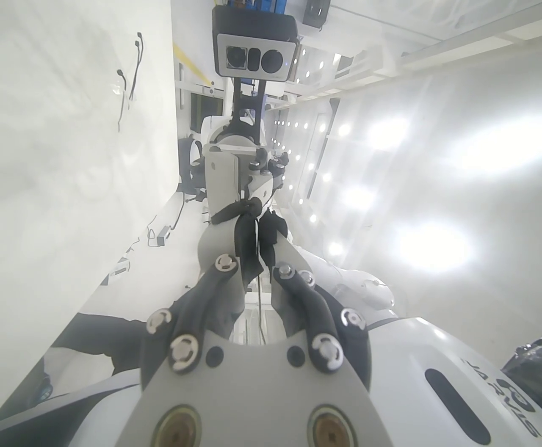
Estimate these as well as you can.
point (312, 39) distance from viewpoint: 17.1 ft
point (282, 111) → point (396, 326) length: 24.4 ft
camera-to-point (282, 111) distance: 21.5 ft
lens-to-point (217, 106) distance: 8.9 ft
